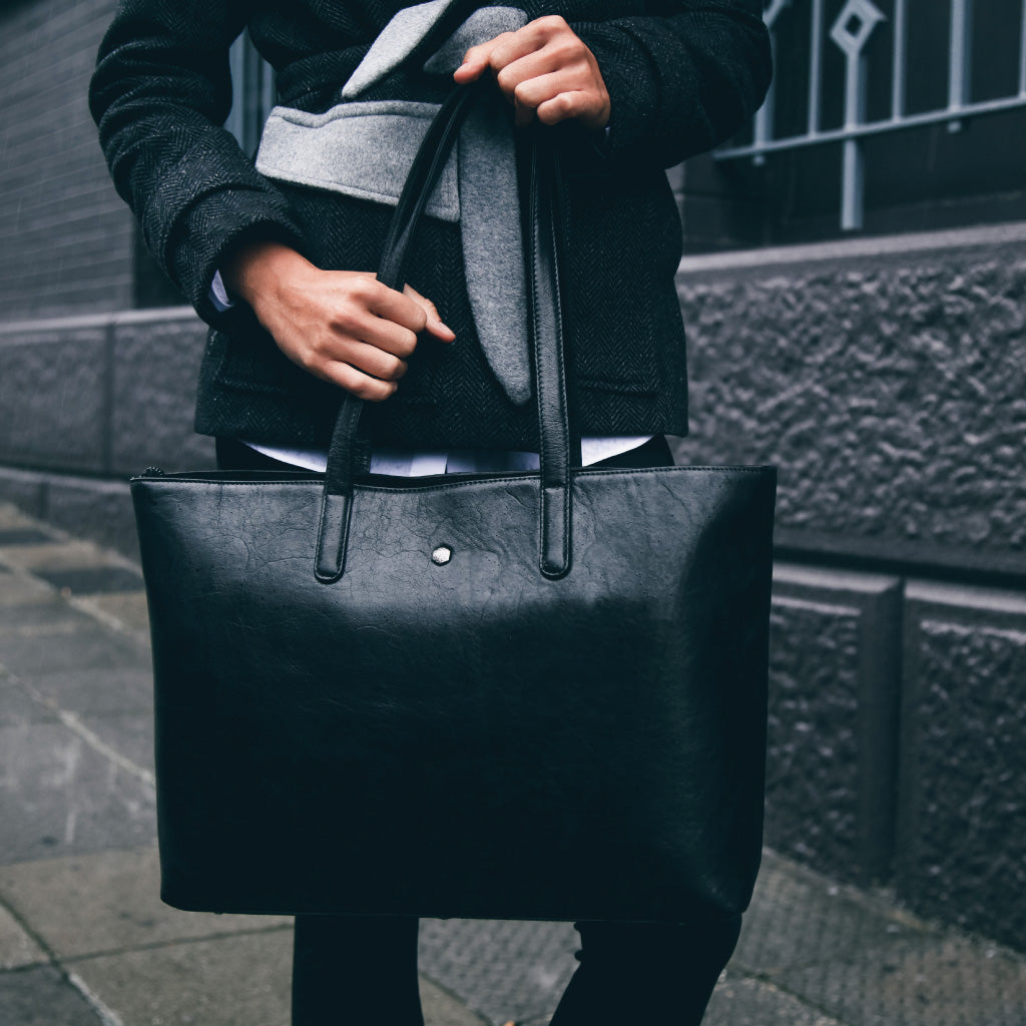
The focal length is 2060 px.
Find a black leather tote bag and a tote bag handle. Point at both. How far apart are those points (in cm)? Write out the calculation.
Black leather tote bag: at (459, 668), depth ≈ 130.6 cm
Tote bag handle: at (541, 345), depth ≈ 131.8 cm
Offset in the image plane ≈ 21.2 cm
Depth offset = 131.8 - 130.6 = 1.2 cm
Straight-line distance = √(offset in the image plane² + depth offset²) = √(21.2² + 1.2²) = 21.2 cm
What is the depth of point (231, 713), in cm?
132.7
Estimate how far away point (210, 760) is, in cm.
133.1
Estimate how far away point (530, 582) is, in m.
1.300
